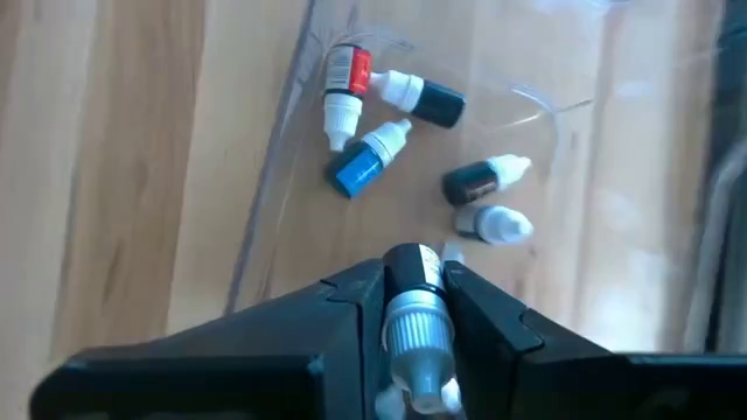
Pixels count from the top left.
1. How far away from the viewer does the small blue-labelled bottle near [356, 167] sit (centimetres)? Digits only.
18.2
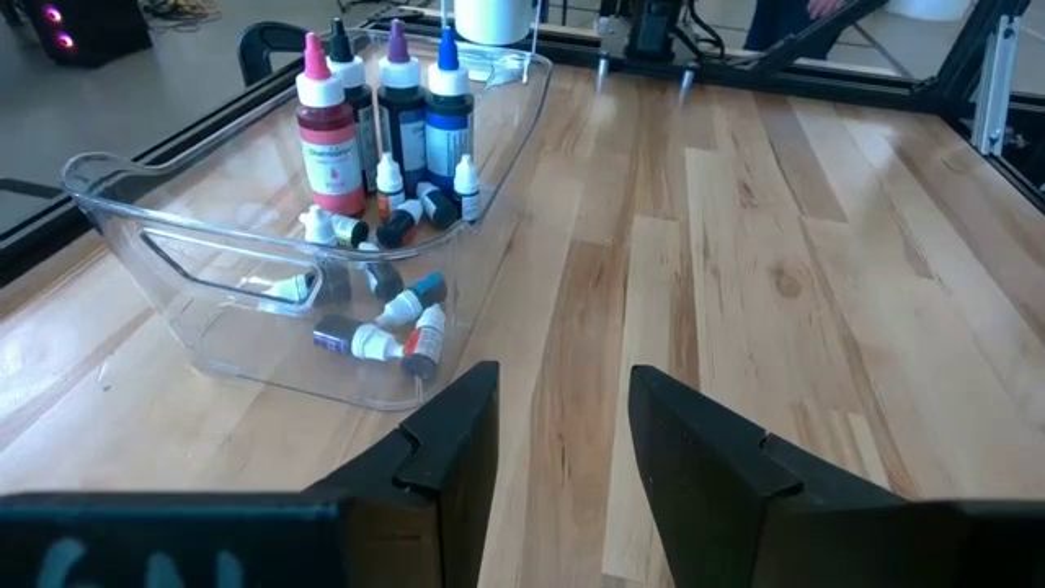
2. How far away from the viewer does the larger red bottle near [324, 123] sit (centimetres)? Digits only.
33.3
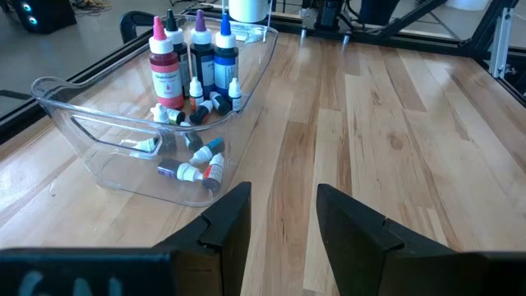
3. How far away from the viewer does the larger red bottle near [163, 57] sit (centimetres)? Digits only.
33.1
